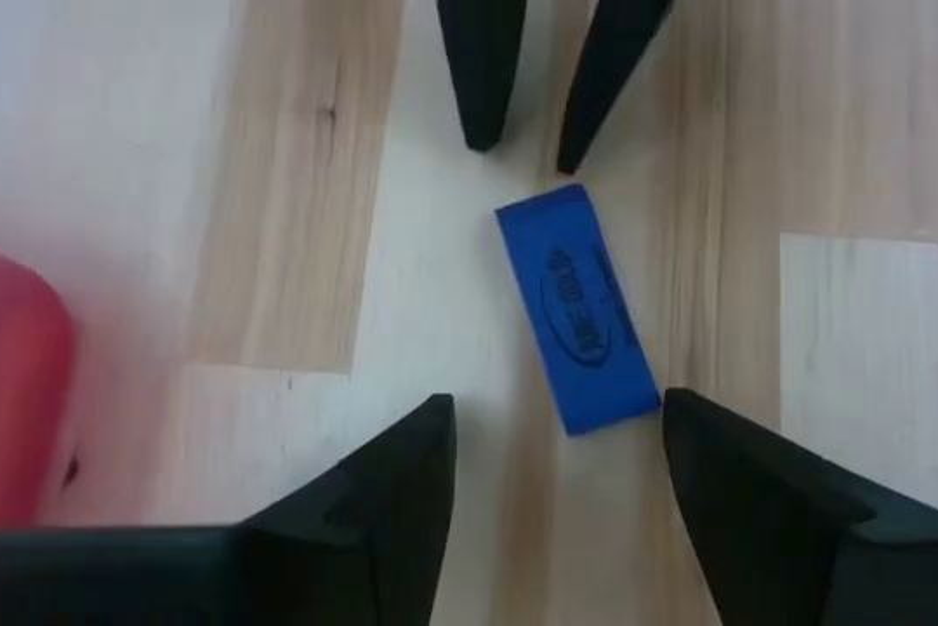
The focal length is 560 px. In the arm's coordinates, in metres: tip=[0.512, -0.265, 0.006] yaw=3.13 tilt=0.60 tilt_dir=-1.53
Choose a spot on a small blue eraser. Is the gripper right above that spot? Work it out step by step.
Small blue eraser: pixel (579, 312)
Going straight down, the gripper lands at: (559, 417)
Gap right in the picture ≈ 0.004 m
Gap up in the picture ≈ 0.020 m
Picture right, in the arm's axes = (cos(yaw), sin(yaw)) = (cos(3.13), sin(3.13)) = (-1.000, 0.012)
Picture up, in the arm's axes = (-sin(yaw), cos(yaw)) = (-0.012, -1.000)
Move = gap right × picture right + gap up × picture up = 0.004 × (-1.000, 0.012) + 0.020 × (-0.012, -1.000) = (-0.004, -0.020) m
Goal = tip + move = (0.512, -0.265) + (-0.004, -0.020) = (0.508, -0.285) m
Length of the move = √((-0.004)² + (-0.020)²) = 0.02040 m
Lined up (within 0.02 m)? 0.02040 ≥ 0.02, so no
